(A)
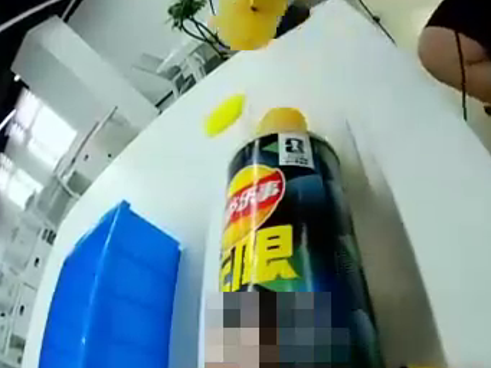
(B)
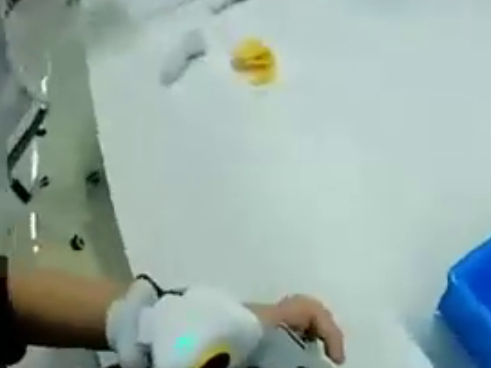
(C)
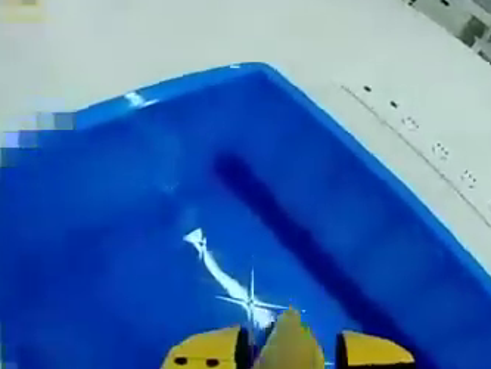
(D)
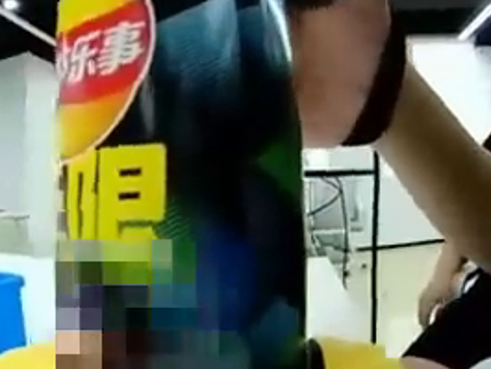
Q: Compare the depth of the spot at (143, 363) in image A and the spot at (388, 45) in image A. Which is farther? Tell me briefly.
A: The spot at (388, 45) in image A.
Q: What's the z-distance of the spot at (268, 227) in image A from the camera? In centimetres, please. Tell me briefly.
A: 11.9 centimeters from the camera.
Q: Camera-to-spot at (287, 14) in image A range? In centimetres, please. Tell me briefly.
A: The depth is 52.7 centimeters.
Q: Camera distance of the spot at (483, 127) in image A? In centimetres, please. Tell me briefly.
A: Approximately 93.4 centimeters.
